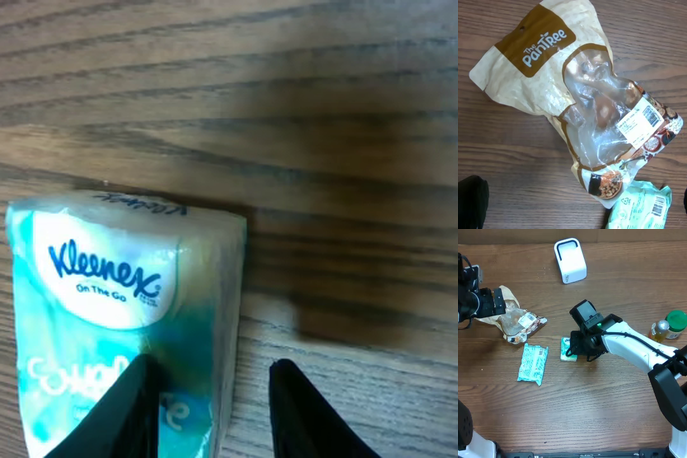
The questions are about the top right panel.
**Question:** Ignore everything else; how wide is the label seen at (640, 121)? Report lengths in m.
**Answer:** 0.048

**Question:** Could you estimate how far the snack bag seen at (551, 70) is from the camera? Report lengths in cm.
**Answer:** 20.2

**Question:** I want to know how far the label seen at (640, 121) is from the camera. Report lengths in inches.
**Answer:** 9.1

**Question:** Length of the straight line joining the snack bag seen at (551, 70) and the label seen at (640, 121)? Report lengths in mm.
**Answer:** 111

